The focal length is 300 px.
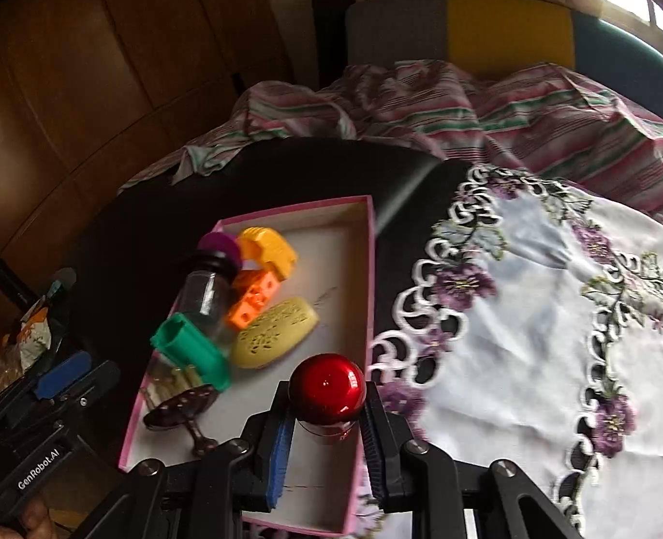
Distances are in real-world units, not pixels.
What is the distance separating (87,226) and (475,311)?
101.0cm

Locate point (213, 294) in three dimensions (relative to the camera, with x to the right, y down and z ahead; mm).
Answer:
(-109, 21, 257)

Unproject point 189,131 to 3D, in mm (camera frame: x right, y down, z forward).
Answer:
(-556, -572, 1003)

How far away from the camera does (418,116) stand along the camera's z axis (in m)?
0.553

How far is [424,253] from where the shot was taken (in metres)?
0.280

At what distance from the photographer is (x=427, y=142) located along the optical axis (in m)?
0.494

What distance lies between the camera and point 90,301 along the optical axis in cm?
39.4

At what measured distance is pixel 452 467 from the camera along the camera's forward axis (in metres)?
0.062

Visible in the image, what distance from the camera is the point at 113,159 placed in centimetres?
78.3

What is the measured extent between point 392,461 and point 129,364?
0.327 meters

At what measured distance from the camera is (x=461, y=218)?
0.998ft

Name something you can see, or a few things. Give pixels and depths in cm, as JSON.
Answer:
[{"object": "glossy red ball cap", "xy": [327, 392], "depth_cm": 9.8}, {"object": "white floor", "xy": [337, 294], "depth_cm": 26.4}, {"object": "embroidered white cloth", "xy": [550, 310], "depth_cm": 21.1}, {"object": "pale yellow perforated egg-shaped case", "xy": [276, 333], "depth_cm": 21.7}]

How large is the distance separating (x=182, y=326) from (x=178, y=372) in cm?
4.2

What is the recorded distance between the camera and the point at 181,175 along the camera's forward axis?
60.5cm

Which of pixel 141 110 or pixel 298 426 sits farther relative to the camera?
pixel 141 110

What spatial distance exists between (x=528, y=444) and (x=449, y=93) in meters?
0.653

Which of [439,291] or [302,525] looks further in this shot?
[439,291]

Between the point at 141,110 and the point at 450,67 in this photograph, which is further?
the point at 141,110
